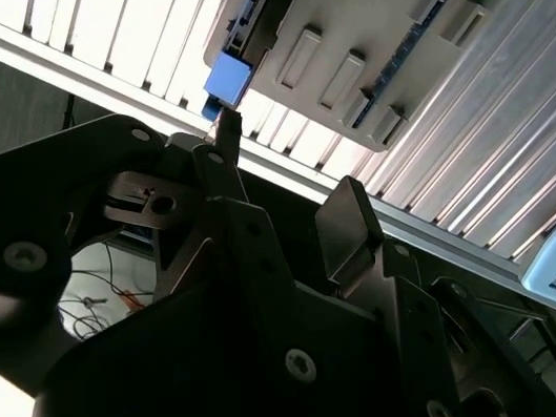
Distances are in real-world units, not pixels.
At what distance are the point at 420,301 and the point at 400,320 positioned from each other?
0.037 feet

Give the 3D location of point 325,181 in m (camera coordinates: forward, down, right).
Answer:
(0.466, -0.031, 0.052)

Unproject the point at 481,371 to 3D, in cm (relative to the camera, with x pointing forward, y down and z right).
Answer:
(10.3, 3.9, 4.9)

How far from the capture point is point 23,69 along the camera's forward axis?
0.392 meters

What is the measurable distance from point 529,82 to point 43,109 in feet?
4.361

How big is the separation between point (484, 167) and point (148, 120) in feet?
1.191

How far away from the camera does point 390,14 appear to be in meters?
0.364

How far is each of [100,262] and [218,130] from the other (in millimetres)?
1460

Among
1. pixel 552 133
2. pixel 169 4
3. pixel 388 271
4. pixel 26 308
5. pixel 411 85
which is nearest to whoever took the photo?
pixel 26 308

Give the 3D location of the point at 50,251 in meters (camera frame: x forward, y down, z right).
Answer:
(0.067, 0.007, -0.038)

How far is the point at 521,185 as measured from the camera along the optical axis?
47.3 cm

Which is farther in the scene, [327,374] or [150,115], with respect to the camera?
[150,115]

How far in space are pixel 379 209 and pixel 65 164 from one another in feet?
1.422

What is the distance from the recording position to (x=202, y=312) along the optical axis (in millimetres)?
74

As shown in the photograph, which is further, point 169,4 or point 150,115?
point 150,115

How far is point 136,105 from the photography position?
418mm

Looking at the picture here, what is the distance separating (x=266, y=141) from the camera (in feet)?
1.443

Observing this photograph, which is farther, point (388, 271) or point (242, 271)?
point (388, 271)

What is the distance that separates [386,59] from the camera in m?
0.386

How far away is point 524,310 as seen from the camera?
1599 mm

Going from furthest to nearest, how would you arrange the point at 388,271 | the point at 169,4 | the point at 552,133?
the point at 552,133
the point at 169,4
the point at 388,271

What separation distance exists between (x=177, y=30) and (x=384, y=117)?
0.215 meters

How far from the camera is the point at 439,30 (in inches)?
14.62
